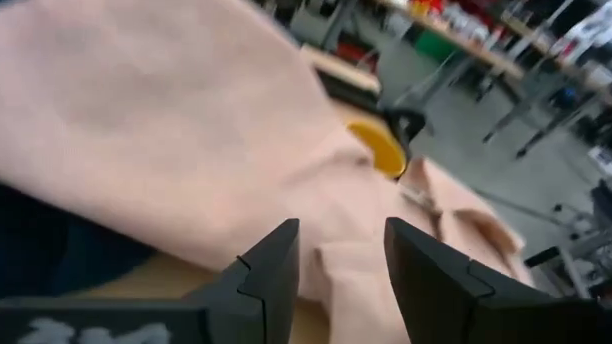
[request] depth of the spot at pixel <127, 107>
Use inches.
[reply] 4.8 inches
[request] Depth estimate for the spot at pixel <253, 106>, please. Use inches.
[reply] 6.2 inches
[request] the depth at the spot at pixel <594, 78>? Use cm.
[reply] 287.9 centimeters
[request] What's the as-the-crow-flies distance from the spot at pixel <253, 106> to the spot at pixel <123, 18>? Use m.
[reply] 0.062 meters
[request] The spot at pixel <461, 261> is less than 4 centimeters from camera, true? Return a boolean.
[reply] false
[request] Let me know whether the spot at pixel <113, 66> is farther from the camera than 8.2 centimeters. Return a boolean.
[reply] true
